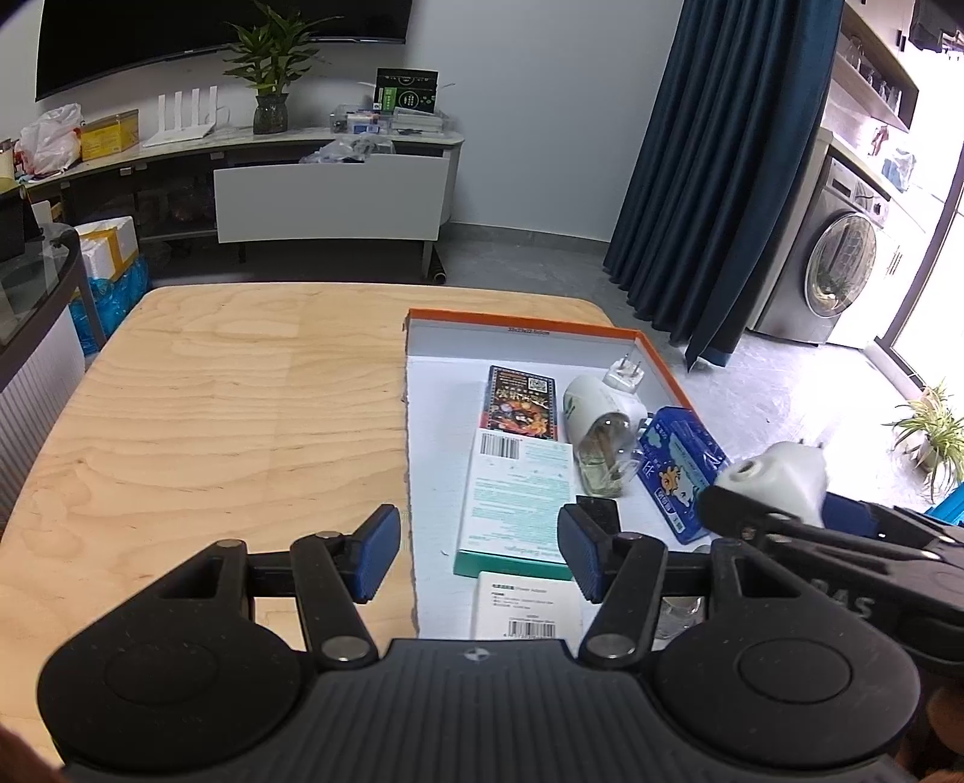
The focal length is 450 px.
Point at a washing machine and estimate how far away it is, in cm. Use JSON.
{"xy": [837, 265], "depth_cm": 134.8}
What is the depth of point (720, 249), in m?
1.109
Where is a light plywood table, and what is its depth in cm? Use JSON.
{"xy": [211, 409], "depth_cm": 32.2}
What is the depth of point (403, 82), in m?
1.124
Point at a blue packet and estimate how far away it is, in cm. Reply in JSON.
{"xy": [680, 465], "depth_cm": 30.2}
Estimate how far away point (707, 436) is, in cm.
30.5
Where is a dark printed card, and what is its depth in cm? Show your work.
Position in the image: (520, 399)
Edges: (485, 396), (556, 409)
Size in the image = √((556 - 485)² + (409 - 396)²) = 72 px
Physical size ≈ 5.8 cm
Depth = focal length × physical size / size in the image = 450 × 5.8 / 72 = 36.2 cm
